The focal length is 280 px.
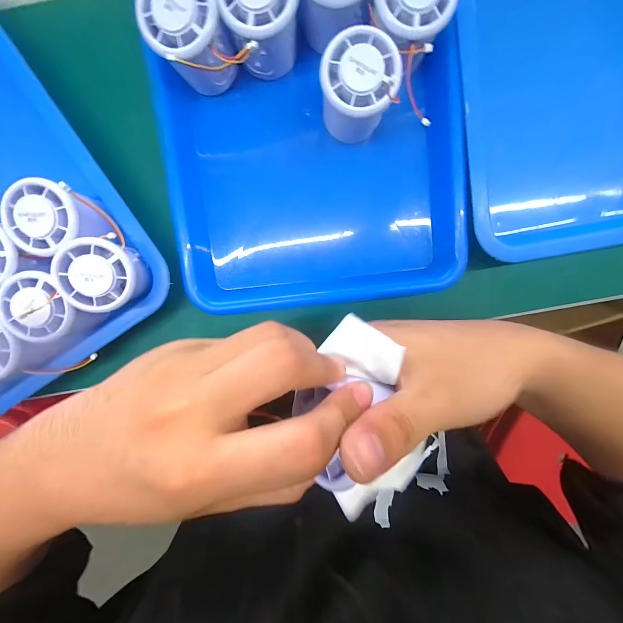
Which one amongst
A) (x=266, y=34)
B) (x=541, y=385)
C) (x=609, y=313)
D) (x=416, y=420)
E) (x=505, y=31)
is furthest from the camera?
(x=609, y=313)

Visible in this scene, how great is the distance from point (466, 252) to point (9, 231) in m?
0.368

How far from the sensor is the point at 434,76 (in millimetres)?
236

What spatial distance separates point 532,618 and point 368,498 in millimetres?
101

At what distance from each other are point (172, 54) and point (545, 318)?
0.877m

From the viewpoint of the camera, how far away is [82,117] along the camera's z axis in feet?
0.795

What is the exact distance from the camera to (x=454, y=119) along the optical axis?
0.756ft

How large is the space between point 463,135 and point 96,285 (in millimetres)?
314

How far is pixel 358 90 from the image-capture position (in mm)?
200

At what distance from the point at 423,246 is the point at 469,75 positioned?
13.2cm

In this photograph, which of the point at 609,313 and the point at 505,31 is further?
the point at 609,313

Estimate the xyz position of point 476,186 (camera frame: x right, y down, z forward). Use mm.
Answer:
(137, -103, 233)

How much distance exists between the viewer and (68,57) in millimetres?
255

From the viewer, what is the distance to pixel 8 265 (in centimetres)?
22.1

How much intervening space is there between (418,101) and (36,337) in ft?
1.256

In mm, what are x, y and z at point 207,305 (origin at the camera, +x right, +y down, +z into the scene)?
(-94, -6, 256)

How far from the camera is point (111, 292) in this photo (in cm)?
22.2

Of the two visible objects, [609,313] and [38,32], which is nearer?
[38,32]

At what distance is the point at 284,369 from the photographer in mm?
107

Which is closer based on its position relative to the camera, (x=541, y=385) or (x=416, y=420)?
(x=416, y=420)

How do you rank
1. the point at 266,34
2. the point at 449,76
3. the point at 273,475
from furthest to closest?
the point at 449,76
the point at 266,34
the point at 273,475

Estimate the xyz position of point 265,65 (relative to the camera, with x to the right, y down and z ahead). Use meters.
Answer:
(-0.037, -0.202, 0.231)

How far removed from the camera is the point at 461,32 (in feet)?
0.702
